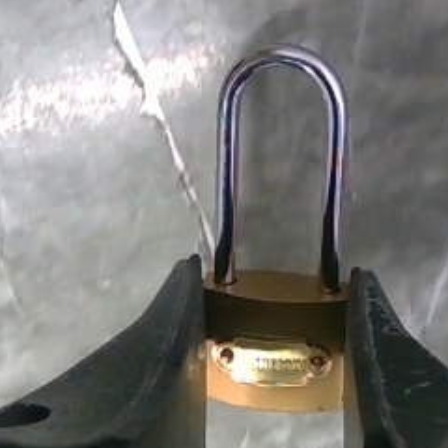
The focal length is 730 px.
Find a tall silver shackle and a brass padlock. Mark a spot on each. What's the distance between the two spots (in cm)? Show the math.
Tall silver shackle: at (290, 56), depth ≈ 13.8 cm
Brass padlock: at (273, 323), depth ≈ 14.4 cm
Gap in the image plane ≈ 5.1 cm
Depth gap = 14.4 − 13.8 = 0.6 cm
Distance = √(gap in the image plane² + depth gap²) = √(5.1² + 0.6²) = 5.1 cm
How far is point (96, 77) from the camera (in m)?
0.144
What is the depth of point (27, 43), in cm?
14.1
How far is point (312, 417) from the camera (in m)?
0.190
